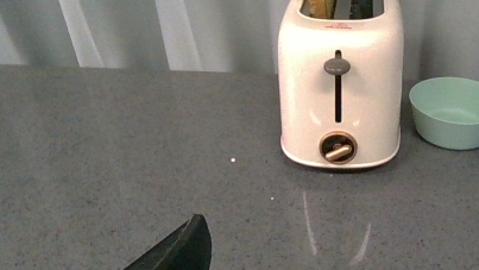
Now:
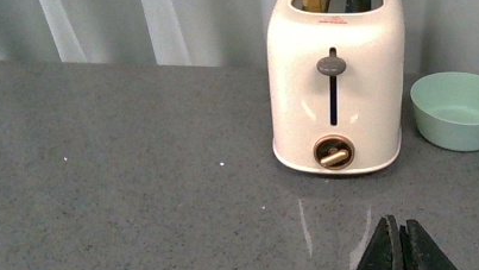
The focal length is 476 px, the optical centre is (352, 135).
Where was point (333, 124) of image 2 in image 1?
[337, 121]
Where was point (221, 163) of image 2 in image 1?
[232, 159]
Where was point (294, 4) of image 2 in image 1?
[302, 11]
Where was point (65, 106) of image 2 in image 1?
[85, 106]
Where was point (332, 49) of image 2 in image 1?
[337, 51]
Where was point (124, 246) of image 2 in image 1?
[144, 231]
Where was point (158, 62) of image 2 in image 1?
[171, 67]
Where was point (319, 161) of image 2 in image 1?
[324, 155]
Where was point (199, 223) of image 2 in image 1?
[213, 211]
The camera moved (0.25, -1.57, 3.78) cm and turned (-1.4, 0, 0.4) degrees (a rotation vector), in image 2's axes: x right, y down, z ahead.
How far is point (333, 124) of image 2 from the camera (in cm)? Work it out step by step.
Same point in image 1: (337, 121)
Lens distortion: small
Corrected for the turn = (337, 121) rotated by (1.4, 0, -0.4) degrees = (337, 109)
Parallax in y = 109 - 124 = -15 px
Pixels from centre = 109 - 135 = -26 px
Depth = (focal length * move down - pixels from centre * move ahead) / parallax = (476 * (-1.57) - (-26) * 3.78) / (-15) = (-747.32 - (-98.28)) / (-15) = -649.04 / (-15) = 43.3 cm
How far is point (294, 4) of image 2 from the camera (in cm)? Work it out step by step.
Same point in image 1: (302, 11)
Lens distortion: small
Corrected for the turn = (302, 11) rotated by (1.4, 0, -0.4) degrees = (301, -1)
Parallax in x = 301 - 294 = 7 px, too small to triangulate
Estimated depth: about 46.2 cm
